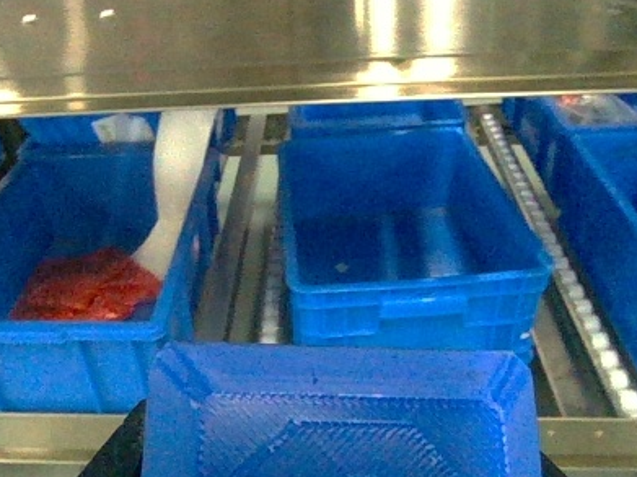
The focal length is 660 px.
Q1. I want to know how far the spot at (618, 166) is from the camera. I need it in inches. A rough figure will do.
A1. approx. 45 inches

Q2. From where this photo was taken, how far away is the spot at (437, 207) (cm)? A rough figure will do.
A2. approx. 122 centimeters

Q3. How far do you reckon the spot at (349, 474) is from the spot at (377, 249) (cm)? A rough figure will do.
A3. approx. 108 centimeters

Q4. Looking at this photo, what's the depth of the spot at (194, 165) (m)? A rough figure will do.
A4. approx. 1.09 meters

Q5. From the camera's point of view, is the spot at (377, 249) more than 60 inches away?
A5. nope

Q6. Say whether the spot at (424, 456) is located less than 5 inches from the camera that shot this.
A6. yep

